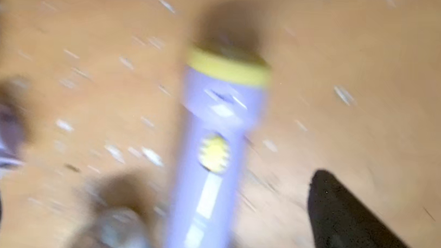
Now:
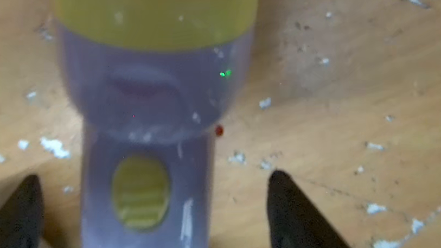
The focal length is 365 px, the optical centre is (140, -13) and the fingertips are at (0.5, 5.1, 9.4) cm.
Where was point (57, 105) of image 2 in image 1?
[158, 129]
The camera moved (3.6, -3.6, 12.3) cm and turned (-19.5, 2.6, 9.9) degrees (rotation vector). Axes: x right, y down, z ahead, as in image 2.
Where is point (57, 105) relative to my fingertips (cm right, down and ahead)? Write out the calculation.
Match in image 1: (158, 129)
Lens distortion: small
Corrected for the turn = (158, 129) rotated by (19.5, -2.6, -9.9) degrees = (153, -5)
Disparity in y = -5 - 105 = -110 px
Pixels from centre = -5 - (-13) = 8 px
Depth = (focal length * move down - pixels from centre * move ahead) / disparity = (365 * (-3.6) - 8 * 12.3) / (-110) = (-1314 - 98.4) / (-110) = -1412.4 / (-110) = 12.8 cm
Right of the camera ~ -2.9 cm
Down from the camera ~ 3.8 cm
From the fingertips = (right, down, depth) - fingertips = (-2.9, 3.8, 12.8) - (0.5, 5.1, 9.4) = (-3.4, -1.3, 3.4) cm
Between the fingers? no
